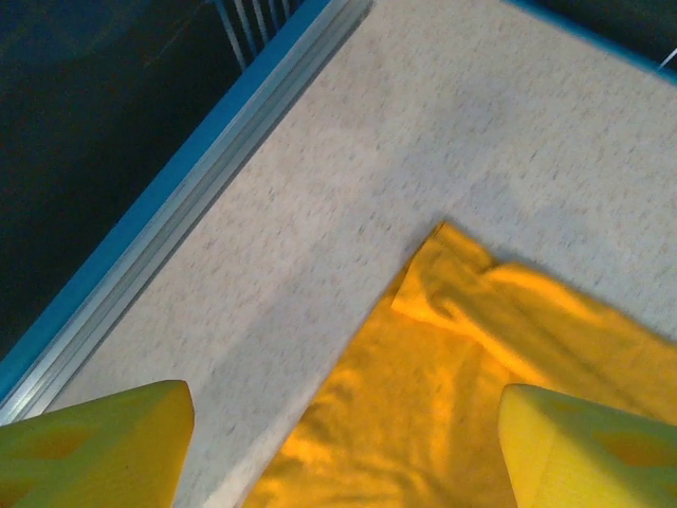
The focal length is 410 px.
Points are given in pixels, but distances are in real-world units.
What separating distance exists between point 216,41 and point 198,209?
14.5 centimetres

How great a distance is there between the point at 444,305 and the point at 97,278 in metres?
0.293

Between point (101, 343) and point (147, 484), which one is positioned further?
point (101, 343)

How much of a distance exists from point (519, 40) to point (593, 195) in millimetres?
166

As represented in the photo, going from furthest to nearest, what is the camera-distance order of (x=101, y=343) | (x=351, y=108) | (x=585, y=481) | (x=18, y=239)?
(x=351, y=108) > (x=101, y=343) > (x=18, y=239) > (x=585, y=481)

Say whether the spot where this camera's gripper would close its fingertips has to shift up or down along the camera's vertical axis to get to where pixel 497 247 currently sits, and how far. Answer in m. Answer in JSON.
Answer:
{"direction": "up", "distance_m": 0.040}

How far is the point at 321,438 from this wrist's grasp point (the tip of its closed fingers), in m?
0.245

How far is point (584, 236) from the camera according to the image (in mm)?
344

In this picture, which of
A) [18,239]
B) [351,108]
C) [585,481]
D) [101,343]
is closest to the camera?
[585,481]

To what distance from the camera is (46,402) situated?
331mm

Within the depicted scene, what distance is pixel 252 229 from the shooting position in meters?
0.359

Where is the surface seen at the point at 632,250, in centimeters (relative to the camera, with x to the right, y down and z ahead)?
(24.4, -0.3, 33.9)

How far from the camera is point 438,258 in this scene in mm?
339

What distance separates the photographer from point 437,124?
14.77 inches

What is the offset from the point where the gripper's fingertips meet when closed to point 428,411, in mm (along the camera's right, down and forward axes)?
(68, 86, 221)

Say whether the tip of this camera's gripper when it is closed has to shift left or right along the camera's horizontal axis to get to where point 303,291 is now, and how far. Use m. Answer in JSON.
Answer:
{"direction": "left", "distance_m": 0.031}

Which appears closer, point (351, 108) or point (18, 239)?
point (18, 239)

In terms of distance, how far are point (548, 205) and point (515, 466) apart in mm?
315

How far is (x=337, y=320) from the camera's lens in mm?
337

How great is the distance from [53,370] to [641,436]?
1.296 ft

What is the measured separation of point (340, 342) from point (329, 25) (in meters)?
0.314

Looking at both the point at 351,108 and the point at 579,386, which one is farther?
the point at 351,108

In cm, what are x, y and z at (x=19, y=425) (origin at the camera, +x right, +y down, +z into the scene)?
(-5.4, 2.9, 6.9)

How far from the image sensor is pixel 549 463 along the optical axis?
71 millimetres

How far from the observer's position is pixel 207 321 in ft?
1.120

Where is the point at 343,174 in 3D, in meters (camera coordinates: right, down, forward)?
(0.004, -0.071, 0.367)

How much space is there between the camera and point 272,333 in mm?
337
